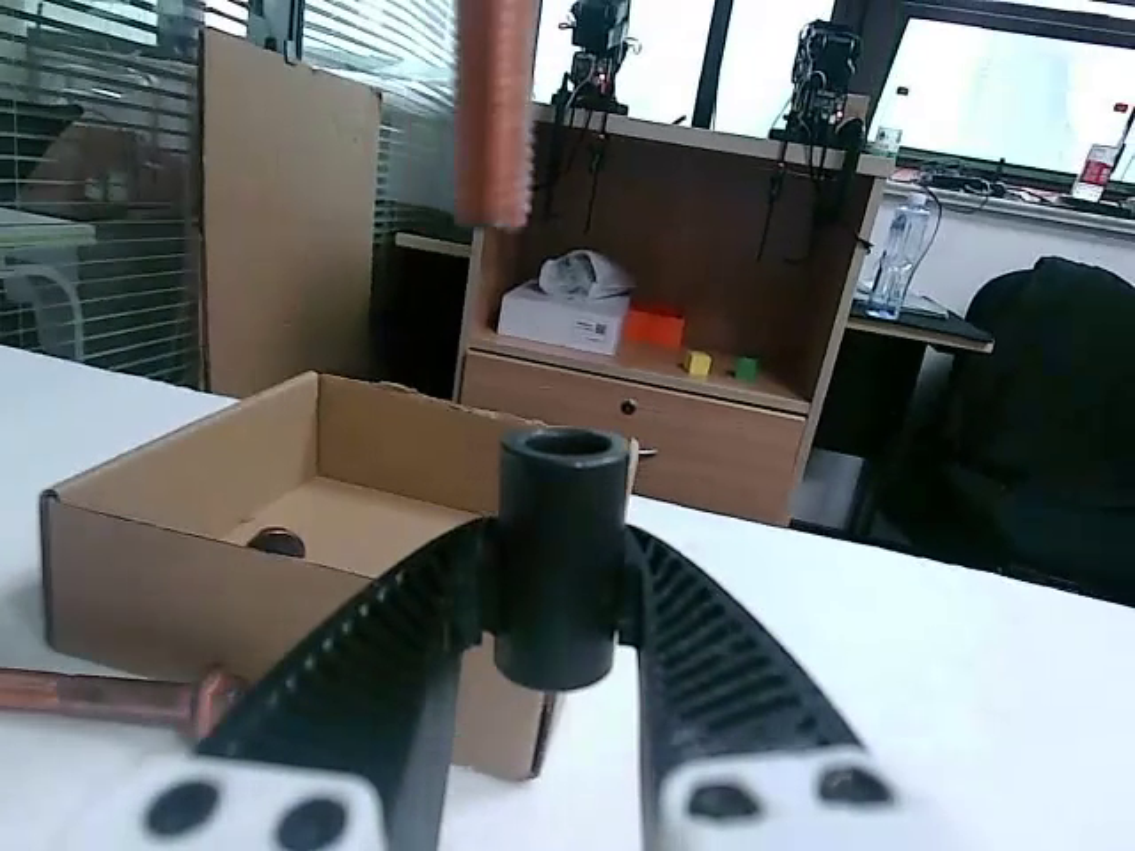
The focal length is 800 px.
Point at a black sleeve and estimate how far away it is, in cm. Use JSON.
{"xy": [563, 552], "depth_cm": 11.6}
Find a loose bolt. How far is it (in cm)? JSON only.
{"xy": [107, 697], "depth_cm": 20.9}
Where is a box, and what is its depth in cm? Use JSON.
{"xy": [266, 479], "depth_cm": 33.6}
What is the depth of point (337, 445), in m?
0.372
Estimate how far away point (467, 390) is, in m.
1.213
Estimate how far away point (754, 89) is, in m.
1.896
